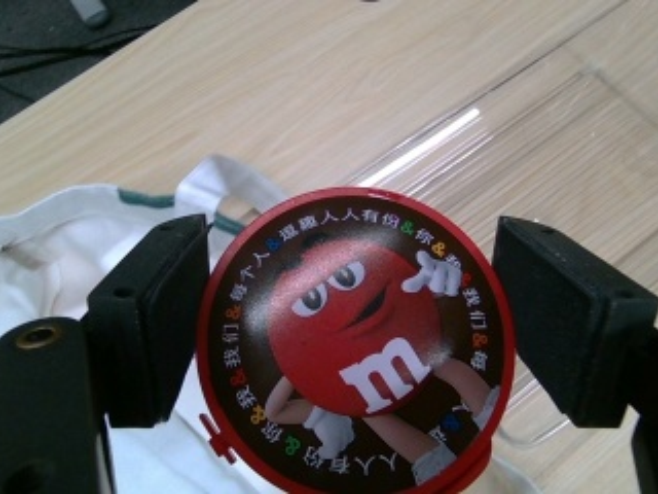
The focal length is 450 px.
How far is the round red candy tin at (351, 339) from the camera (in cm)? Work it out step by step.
Physical span ≈ 5.4 cm
Endpoints: (198, 339), (513, 339)
Apparent span = 513 − 198 = 315 px
Depth = focal length × physical span / apparent span = 450 × 5.4 / 315 = 7.7 cm
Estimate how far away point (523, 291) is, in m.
0.09
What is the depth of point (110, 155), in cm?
35.1
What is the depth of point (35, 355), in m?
0.06
